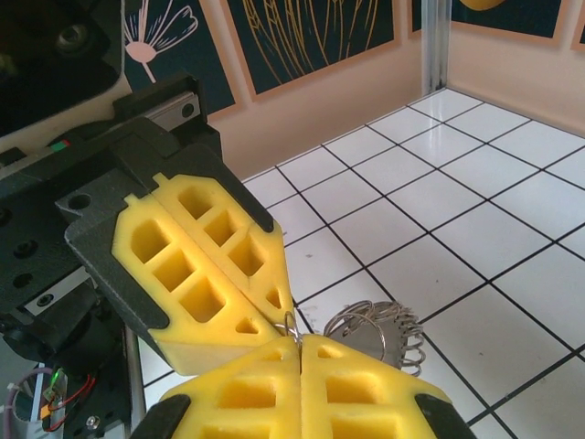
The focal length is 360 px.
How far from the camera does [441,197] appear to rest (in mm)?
521

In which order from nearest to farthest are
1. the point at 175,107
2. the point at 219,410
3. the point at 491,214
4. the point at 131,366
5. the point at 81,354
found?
the point at 219,410
the point at 175,107
the point at 81,354
the point at 131,366
the point at 491,214

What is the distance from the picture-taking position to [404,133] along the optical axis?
0.663 m

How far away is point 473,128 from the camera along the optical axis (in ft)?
2.052

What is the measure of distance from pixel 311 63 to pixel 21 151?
644 millimetres

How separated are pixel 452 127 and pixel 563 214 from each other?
0.850 ft

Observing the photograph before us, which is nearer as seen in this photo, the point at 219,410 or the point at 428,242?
the point at 219,410

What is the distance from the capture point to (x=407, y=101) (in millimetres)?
817

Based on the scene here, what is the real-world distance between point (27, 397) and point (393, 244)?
0.495 metres

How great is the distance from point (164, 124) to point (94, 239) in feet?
0.199

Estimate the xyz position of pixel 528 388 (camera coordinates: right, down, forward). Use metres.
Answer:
(0.212, 0.147, 0.320)

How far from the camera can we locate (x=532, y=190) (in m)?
0.489

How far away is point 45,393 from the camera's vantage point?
413 mm

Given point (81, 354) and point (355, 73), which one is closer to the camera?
point (81, 354)

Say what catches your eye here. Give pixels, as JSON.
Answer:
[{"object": "coil", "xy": [379, 334]}]

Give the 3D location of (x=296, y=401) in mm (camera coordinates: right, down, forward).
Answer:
(1, 30, 61)

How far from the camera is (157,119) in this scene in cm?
13.8

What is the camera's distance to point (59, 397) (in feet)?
1.351
